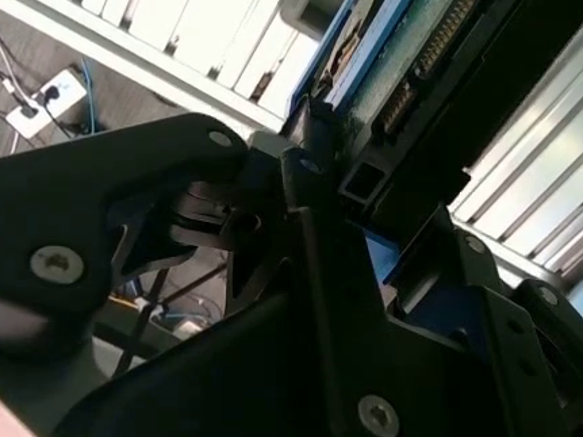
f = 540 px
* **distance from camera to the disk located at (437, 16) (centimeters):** 11.1
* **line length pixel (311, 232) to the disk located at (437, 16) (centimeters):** 5.6
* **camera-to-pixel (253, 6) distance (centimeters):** 42.1
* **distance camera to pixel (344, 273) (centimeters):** 8.7
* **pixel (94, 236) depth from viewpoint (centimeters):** 7.7
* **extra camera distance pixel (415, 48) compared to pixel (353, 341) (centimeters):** 4.1
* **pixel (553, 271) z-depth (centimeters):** 54.7
